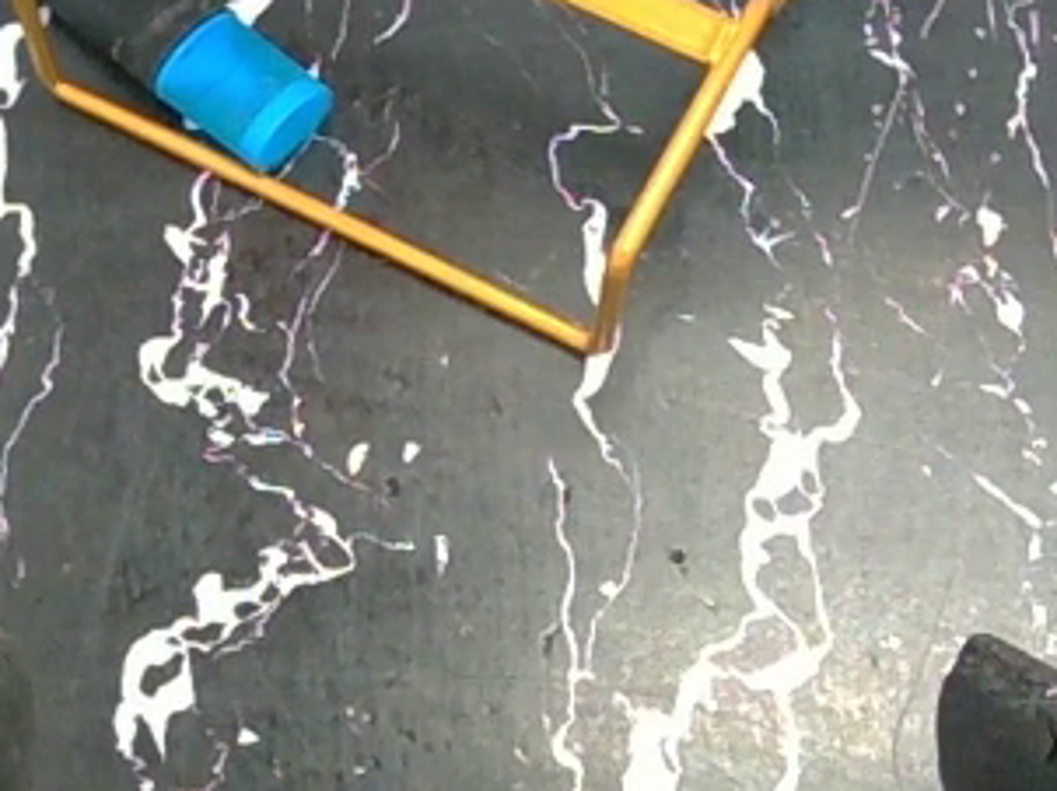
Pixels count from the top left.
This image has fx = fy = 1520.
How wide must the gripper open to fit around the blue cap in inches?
Just about 1.0 inches.
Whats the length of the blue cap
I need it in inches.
Probably 1.4 inches.
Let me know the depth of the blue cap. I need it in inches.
13.5 inches, roughly.
